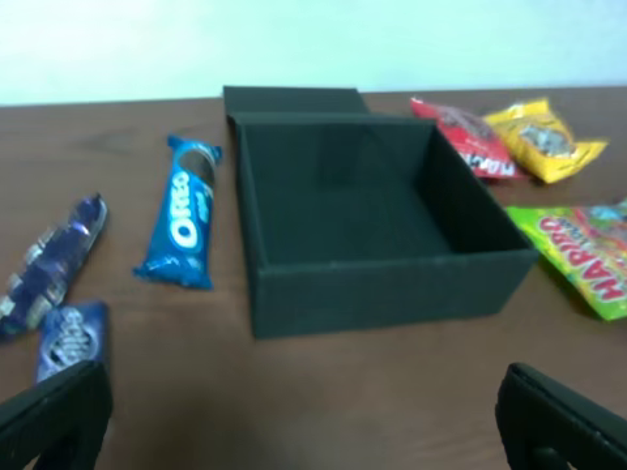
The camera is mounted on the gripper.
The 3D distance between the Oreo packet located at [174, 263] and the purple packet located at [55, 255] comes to 3.6 in.
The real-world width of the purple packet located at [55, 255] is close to 1.5 in.
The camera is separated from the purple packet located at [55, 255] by 12.5 in.
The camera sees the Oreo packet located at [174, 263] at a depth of 12.4 in.
